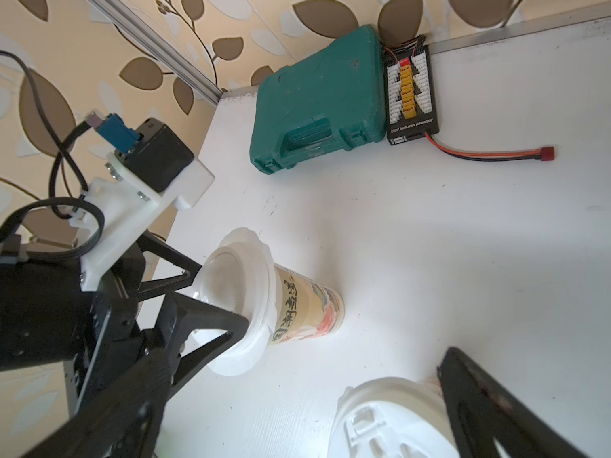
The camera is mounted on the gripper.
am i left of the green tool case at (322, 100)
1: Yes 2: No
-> 1
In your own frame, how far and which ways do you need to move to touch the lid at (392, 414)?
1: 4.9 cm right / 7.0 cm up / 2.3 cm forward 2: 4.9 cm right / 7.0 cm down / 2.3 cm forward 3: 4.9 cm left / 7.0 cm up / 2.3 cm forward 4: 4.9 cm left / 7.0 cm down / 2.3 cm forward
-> 2
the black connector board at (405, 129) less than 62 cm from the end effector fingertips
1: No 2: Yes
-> 2
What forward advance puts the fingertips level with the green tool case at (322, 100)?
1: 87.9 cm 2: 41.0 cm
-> 2
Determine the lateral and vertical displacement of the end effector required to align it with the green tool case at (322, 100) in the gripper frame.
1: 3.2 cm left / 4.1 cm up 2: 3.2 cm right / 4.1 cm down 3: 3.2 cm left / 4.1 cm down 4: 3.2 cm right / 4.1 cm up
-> 4
